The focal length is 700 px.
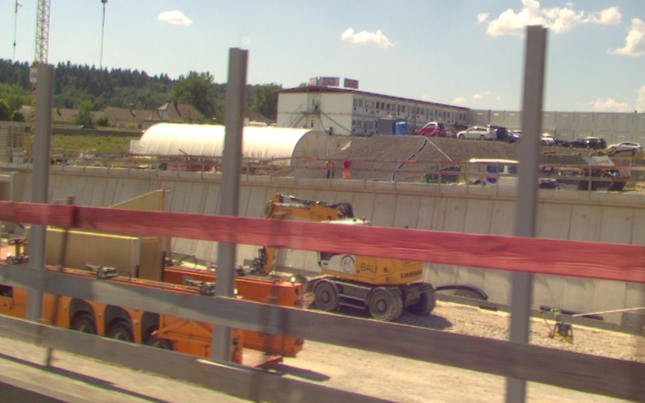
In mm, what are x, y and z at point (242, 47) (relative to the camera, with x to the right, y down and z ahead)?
(-1238, -2332, 11016)

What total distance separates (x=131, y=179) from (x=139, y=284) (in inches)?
1195

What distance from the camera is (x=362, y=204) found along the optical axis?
35.5 metres

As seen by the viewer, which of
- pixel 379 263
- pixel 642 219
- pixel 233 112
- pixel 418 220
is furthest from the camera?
pixel 418 220

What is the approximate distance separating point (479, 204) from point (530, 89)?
78.5ft

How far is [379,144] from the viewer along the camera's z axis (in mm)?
70990

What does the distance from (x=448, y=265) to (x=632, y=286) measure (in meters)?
8.26

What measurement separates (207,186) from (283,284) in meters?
26.0

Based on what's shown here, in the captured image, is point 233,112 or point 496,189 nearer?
point 233,112

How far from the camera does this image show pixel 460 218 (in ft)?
105

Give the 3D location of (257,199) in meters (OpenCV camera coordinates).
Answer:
(-3.54, -0.16, 39.87)

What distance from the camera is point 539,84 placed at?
27.2 ft

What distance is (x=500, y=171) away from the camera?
35.7 meters

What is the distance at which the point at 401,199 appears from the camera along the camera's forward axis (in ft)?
112

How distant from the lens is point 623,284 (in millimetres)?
27480

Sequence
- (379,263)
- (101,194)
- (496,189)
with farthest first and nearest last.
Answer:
(101,194) > (496,189) > (379,263)

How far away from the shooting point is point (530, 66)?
833 centimetres

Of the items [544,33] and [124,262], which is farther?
[124,262]

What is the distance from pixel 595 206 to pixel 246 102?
848 inches

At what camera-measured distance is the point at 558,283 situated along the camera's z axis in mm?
29071

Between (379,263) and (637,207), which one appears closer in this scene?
(379,263)

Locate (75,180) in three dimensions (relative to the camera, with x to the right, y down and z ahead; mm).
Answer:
(-16544, -1484, 49470)

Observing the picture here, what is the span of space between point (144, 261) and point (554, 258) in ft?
57.5
